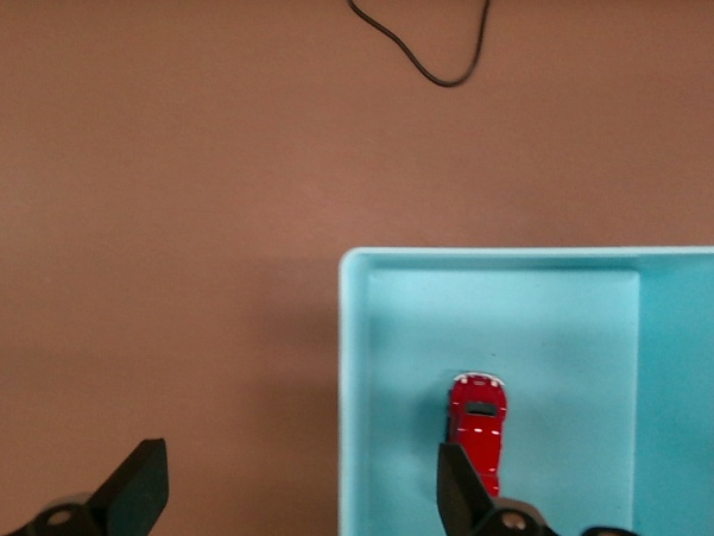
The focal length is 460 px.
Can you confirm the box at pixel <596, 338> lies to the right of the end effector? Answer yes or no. Yes.
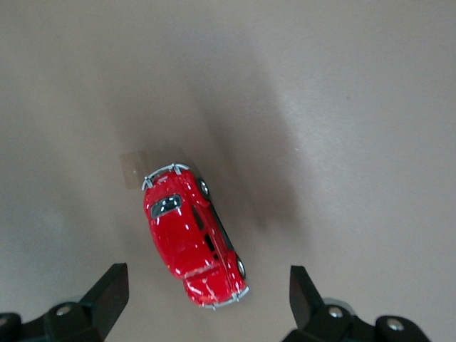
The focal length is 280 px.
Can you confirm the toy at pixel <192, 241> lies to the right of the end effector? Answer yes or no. No.
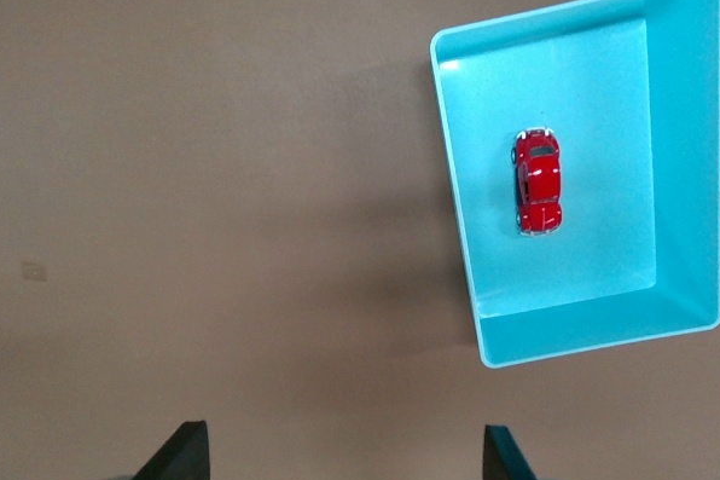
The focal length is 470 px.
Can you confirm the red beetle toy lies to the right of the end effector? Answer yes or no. Yes.
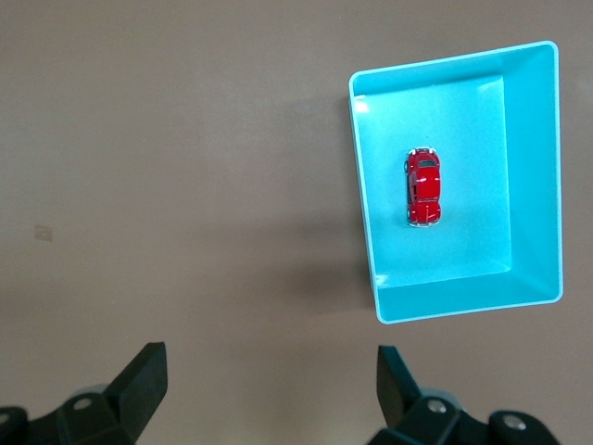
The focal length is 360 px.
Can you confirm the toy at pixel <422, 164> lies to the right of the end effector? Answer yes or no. Yes.
